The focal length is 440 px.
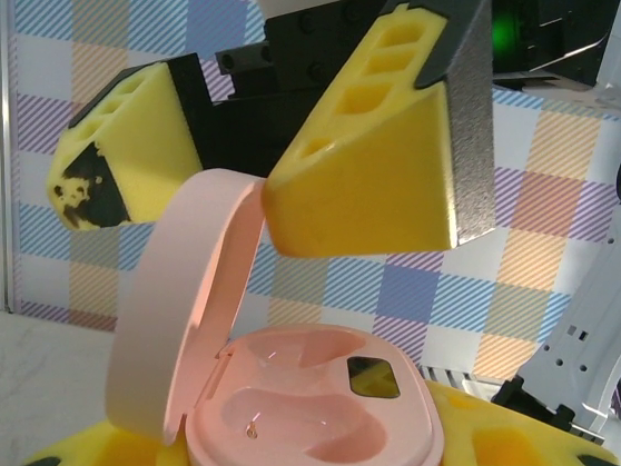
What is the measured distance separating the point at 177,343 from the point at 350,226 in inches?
1.42

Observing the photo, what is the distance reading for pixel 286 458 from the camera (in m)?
0.067

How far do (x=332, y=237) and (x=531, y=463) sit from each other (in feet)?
0.172

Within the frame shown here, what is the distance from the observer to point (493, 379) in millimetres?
716

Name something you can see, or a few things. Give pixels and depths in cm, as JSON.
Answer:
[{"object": "pink charging case", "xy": [307, 424], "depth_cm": 7.6}]

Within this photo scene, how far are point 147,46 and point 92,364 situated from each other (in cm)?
47.0

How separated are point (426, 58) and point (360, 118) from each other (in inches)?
0.73

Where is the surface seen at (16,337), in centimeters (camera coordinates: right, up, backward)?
(-42.6, -15.1, -62.3)

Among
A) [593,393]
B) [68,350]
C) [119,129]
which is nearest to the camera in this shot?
[119,129]

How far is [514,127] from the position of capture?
64.1 cm

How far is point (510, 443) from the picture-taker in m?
0.078

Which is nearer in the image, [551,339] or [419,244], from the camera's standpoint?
[419,244]

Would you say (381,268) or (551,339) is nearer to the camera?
(551,339)

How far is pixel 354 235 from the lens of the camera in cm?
8.1

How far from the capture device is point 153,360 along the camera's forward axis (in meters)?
0.067

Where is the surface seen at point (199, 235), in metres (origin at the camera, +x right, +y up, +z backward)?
(-0.017, 0.000, -0.069)

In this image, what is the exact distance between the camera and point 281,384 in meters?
0.083

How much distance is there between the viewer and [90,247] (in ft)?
2.422
